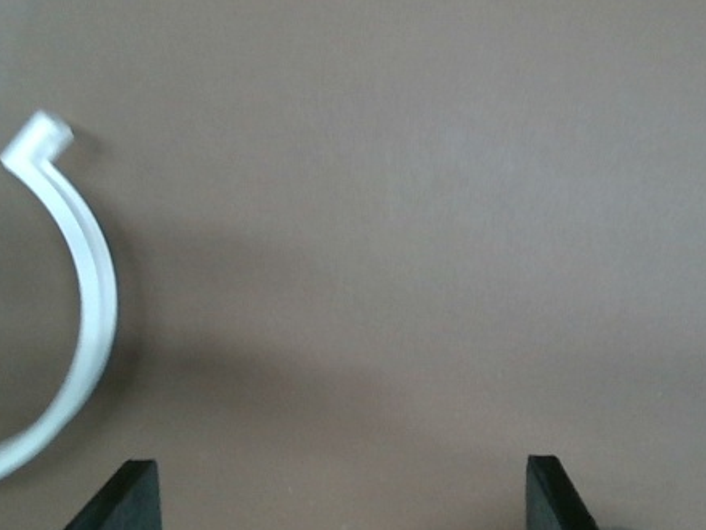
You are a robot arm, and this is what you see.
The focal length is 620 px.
Prompt: Say the depth of point (552, 529). Answer in metres.
Response: Around 0.125 m.

Prompt: What's the distance to the strip @ (97, 318) from the camera position, in metres?
Response: Around 0.273 m.

Prompt: Point (557, 525) — depth, in metres?
Response: Around 0.121 m.

Prompt: Camera-to-point (527, 291) range, in metres?
Response: Around 0.310 m.

Prompt: 0.1 m: is point (193, 211) farther than that from the camera?
Response: Yes.

